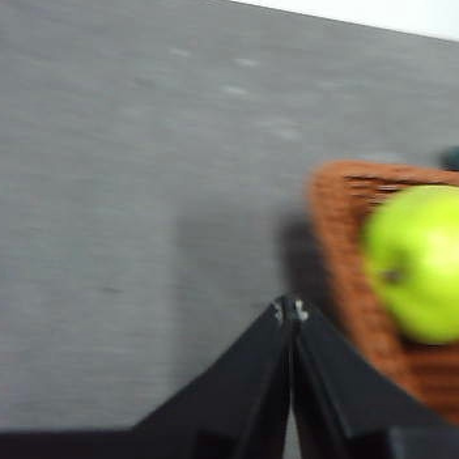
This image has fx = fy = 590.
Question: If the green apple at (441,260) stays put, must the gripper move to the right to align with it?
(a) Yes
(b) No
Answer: (a)

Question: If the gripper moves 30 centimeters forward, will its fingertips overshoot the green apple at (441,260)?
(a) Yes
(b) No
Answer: (a)

